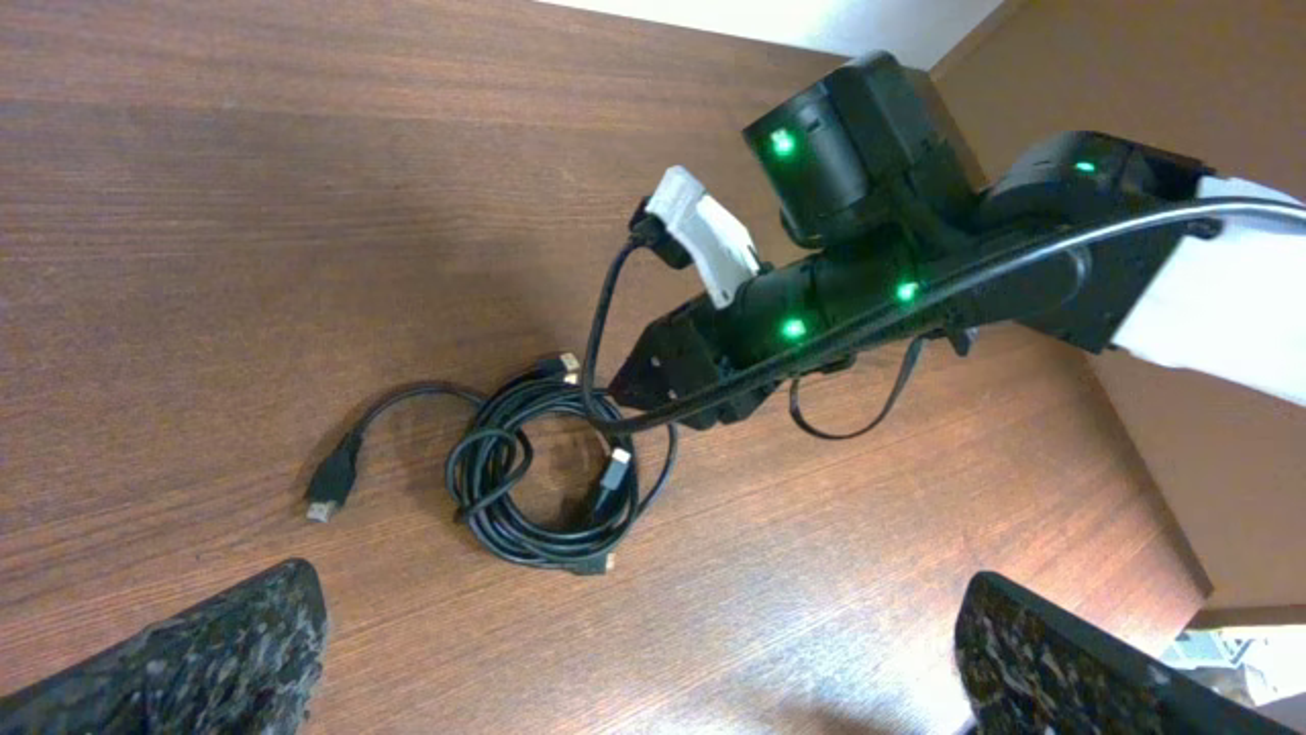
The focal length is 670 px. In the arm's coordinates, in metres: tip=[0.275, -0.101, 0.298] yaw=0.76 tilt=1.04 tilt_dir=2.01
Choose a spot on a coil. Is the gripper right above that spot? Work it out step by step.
Coil: pixel (543, 486)
Going straight down, the gripper lands at: (363, 689)
Gap right in the image: about 0.086 m
Gap up in the image: about 0.124 m
Image right, in the arm's axes = (cos(yaw), sin(yaw)) = (cos(0.76), sin(0.76)) = (0.725, 0.689)
Image up, in the arm's axes = (-sin(yaw), cos(yaw)) = (-0.689, 0.725)
Move = gap right * image right + gap up * image up = 0.086 * (0.725, 0.689) + 0.124 * (-0.689, 0.725) = (-0.023, 0.149) m
Goal = tip + move = (0.275, -0.101) + (-0.023, 0.149) = (0.252, 0.048) m
Length of the move = sqrt((-0.023)^2 + 0.149^2) = 0.151 m
Lined up (within 0.02 m)? 0.151 >= 0.02, so no
